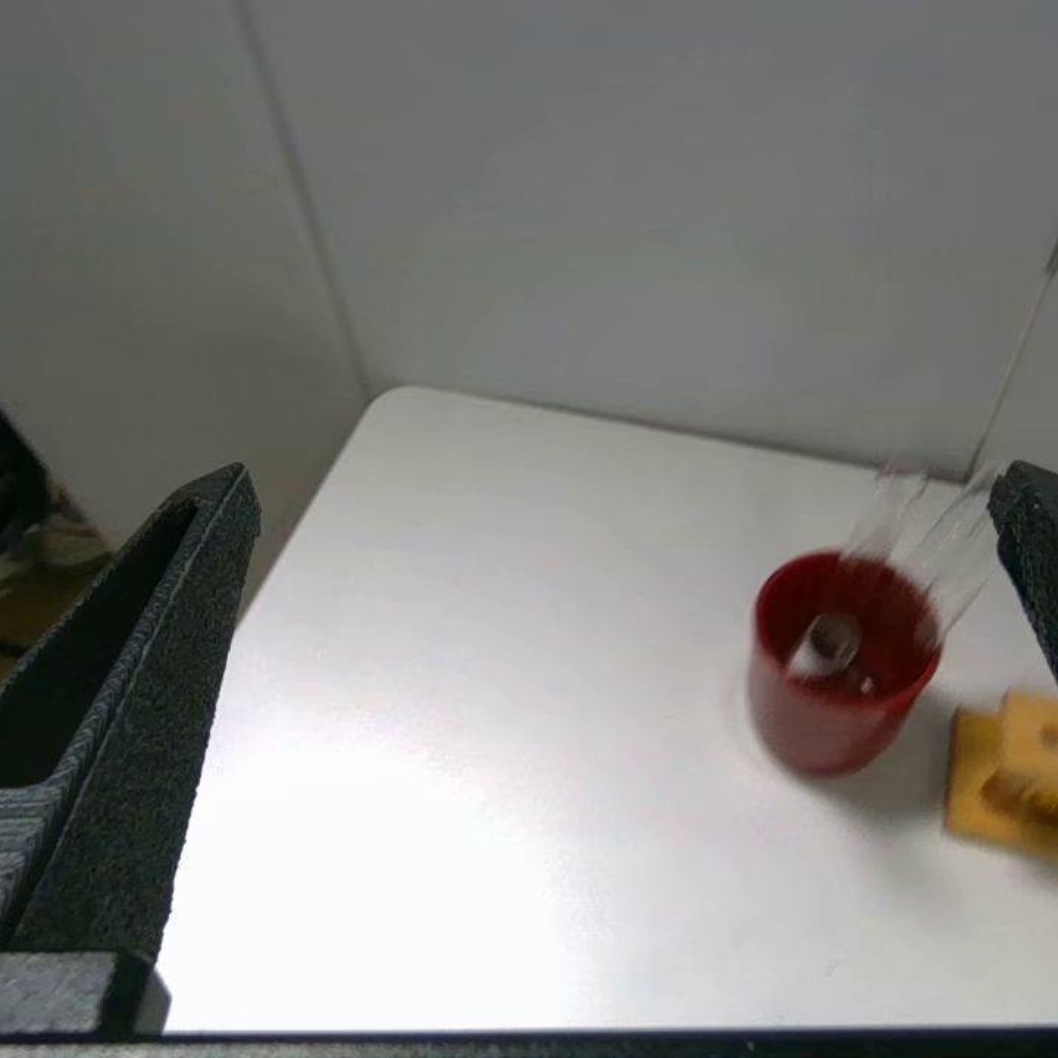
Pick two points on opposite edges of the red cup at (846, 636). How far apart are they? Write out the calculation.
Actual size: about 10.3 cm
Edges: (835, 773), (853, 561)
Size in the image = sqrt((853 - 835)^2 + (773 - 561)^2) = 213 px
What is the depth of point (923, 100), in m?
0.41
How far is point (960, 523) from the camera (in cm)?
57.3
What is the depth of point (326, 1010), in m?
0.42
